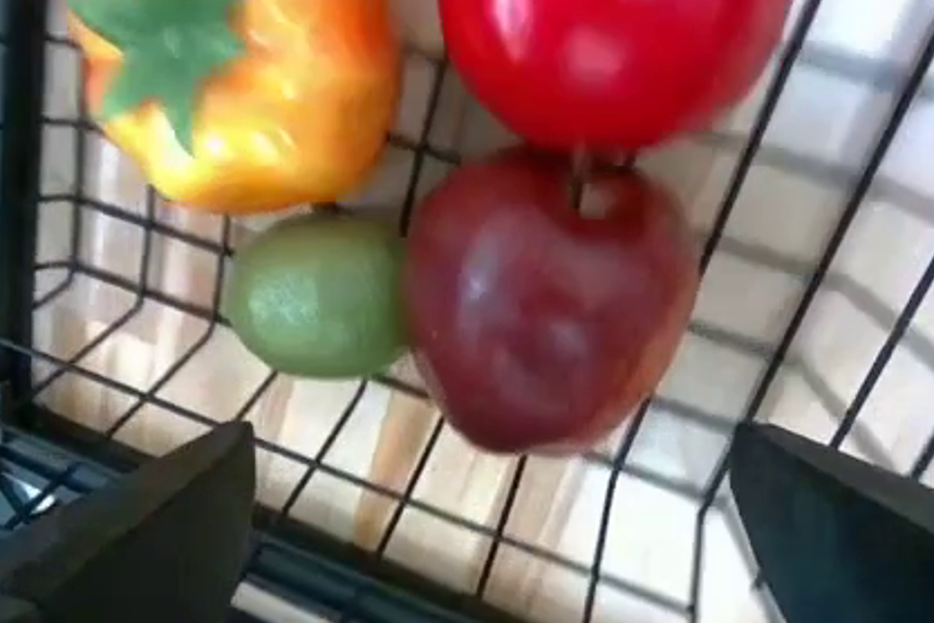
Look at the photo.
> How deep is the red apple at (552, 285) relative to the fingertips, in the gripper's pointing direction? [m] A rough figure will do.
0.05
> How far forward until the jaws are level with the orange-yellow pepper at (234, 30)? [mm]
61
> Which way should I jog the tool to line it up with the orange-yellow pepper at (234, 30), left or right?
left
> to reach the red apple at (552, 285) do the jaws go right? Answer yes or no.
yes
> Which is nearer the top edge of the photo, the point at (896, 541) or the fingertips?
the fingertips
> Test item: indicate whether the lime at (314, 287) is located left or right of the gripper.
left
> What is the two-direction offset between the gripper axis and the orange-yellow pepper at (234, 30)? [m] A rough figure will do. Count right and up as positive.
-0.05, 0.06
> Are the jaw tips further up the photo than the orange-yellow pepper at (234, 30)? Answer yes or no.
no
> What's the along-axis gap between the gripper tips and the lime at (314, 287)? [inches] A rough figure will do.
3
